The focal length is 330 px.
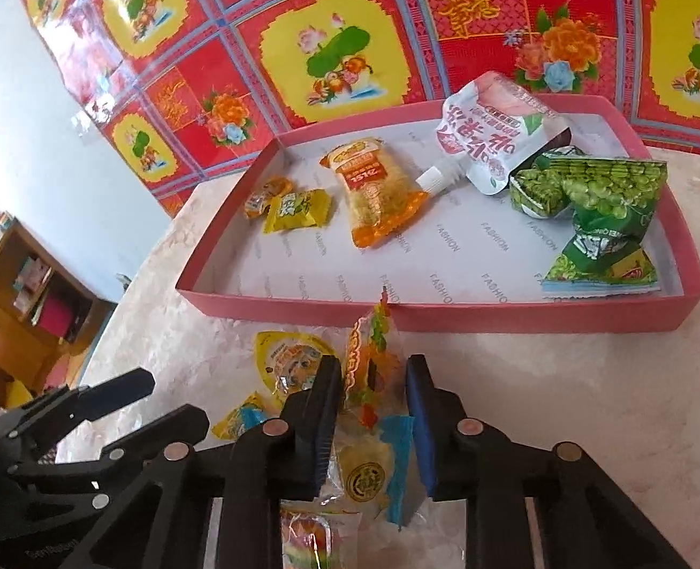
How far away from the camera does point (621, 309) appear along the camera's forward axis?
0.09 m

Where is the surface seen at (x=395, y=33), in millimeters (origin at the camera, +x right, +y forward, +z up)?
(27, 176, 172)

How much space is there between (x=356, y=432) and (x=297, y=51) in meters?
0.25

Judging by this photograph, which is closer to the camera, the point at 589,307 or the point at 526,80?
the point at 589,307

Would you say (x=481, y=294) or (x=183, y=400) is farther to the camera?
(x=183, y=400)

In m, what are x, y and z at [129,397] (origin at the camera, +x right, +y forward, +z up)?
(-0.136, 0.159, -0.069)

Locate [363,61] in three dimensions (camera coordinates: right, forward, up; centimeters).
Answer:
(0.7, 20.2, 16.4)

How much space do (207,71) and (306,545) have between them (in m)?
0.34

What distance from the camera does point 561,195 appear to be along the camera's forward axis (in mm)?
121

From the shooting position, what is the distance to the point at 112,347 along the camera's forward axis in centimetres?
24.3

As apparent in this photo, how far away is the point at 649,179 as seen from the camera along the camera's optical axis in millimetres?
90

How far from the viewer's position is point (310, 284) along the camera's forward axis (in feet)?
0.62

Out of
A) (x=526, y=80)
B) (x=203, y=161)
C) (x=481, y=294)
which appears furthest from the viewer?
(x=203, y=161)

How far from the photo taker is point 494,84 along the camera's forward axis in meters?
0.17

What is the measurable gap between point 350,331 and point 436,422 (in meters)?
0.09

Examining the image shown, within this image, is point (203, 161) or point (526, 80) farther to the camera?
point (203, 161)

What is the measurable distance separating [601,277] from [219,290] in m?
0.23

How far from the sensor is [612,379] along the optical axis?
9.8 cm

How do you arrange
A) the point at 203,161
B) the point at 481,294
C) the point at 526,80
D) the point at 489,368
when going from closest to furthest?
the point at 489,368
the point at 481,294
the point at 526,80
the point at 203,161

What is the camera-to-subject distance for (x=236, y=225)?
0.24 meters

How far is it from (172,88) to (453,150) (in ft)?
0.92

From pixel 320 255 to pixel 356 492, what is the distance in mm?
138

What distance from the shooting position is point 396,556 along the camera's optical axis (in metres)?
0.09
